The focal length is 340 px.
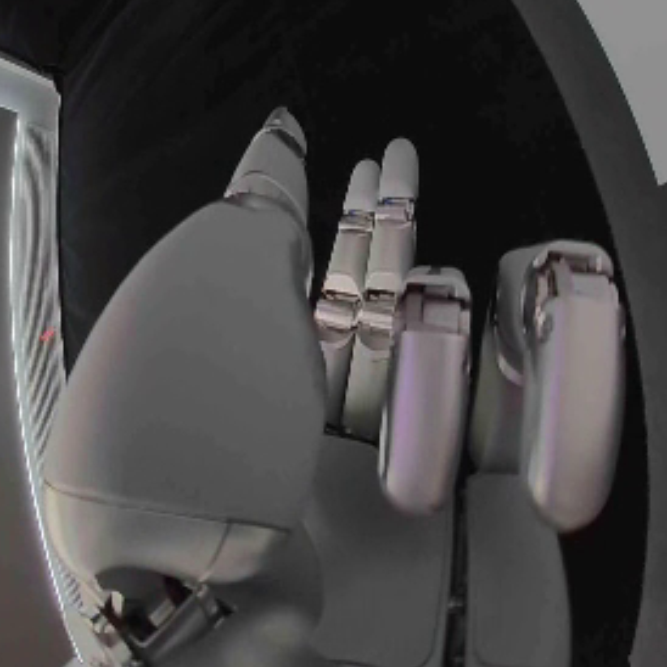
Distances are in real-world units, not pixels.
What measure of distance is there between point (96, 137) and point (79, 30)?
51.4cm

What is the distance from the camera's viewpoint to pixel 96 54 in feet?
2.72

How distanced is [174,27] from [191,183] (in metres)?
0.39

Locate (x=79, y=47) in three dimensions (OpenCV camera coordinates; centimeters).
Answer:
(-109.0, -94.9, 88.3)

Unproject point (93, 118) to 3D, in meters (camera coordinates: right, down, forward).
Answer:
(-0.861, -0.592, 0.851)

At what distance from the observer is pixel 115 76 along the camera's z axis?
77.7cm

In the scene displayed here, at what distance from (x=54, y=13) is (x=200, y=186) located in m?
1.05

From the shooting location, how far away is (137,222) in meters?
0.78

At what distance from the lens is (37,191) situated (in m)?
0.96

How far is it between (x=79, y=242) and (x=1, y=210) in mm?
414

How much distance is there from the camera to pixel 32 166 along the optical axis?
935 millimetres

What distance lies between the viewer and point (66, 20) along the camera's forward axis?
0.76 meters

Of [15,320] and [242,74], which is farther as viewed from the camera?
[15,320]

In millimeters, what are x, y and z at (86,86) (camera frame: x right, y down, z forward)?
(-958, -737, 868)

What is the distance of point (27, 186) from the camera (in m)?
0.93

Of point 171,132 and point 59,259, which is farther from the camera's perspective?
point 59,259

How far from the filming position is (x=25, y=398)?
0.96 metres

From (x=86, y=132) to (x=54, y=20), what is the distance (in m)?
0.47

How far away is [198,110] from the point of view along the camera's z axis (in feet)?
2.10

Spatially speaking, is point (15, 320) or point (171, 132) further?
point (15, 320)

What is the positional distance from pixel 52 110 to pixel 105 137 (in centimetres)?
67.3
